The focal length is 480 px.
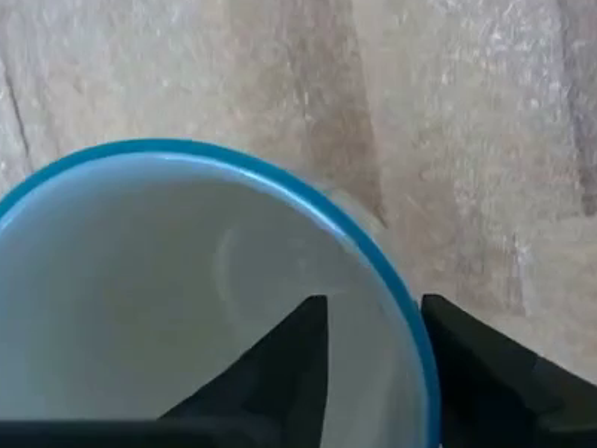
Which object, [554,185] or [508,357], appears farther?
[554,185]

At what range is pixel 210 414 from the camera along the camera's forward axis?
0.057m

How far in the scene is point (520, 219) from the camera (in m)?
0.167

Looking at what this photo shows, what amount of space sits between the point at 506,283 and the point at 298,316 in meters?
0.111

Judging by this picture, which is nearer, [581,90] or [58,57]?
[581,90]

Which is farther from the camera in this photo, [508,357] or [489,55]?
[489,55]

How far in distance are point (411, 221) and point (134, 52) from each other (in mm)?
120

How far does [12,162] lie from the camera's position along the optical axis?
197 millimetres

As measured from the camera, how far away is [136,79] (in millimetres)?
185

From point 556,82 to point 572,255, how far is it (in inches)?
2.40

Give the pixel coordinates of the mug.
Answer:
(157, 310)

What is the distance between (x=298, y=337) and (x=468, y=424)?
0.031 meters

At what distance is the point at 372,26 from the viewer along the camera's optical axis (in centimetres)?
16.9

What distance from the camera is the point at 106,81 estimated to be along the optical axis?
0.615 feet

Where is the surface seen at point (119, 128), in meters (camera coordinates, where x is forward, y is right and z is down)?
(0.188, -0.067, -0.036)

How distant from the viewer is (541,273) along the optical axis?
0.552 ft

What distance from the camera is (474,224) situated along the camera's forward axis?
0.170 m

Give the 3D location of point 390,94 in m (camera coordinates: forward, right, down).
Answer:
(0.171, 0.033, -0.046)
